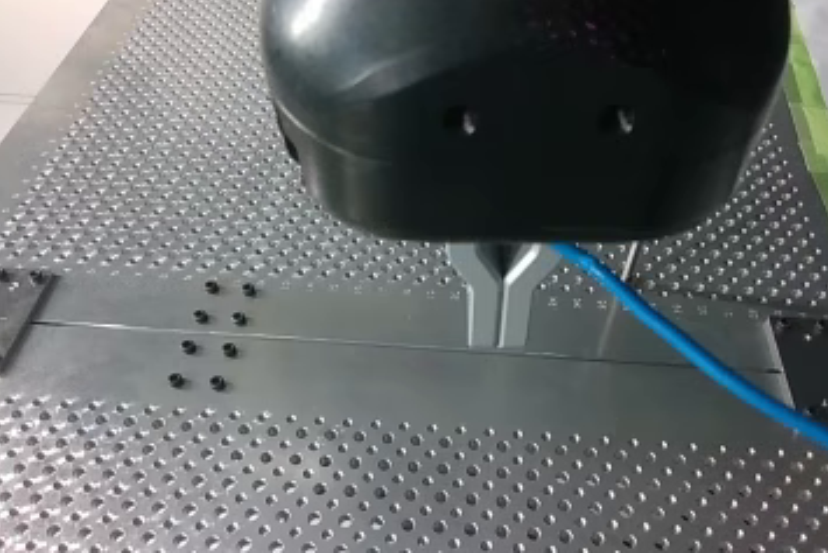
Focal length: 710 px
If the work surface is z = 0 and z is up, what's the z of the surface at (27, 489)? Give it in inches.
0 inches
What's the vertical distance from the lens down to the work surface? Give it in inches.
17 inches
